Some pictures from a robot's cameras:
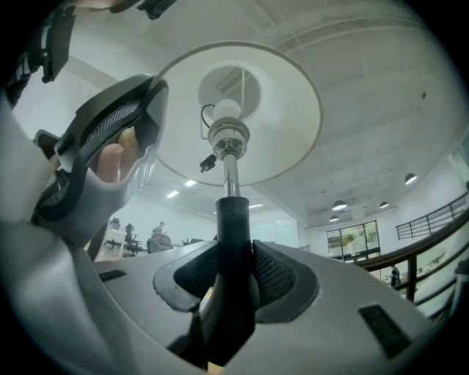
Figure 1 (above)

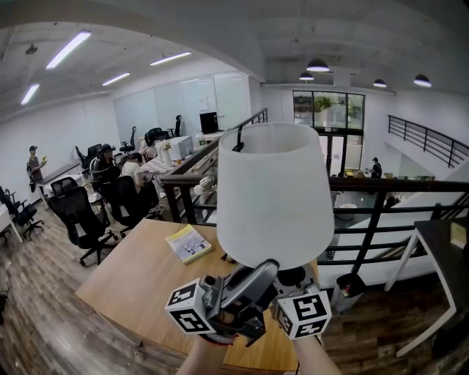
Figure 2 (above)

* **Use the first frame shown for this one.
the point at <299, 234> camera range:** 16 ft
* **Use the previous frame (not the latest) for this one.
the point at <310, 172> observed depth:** 11 ft
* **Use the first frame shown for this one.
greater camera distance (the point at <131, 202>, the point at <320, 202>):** the point at <320, 202>
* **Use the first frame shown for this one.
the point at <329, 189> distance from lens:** 13 ft
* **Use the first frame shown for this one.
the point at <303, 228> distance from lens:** 18 ft
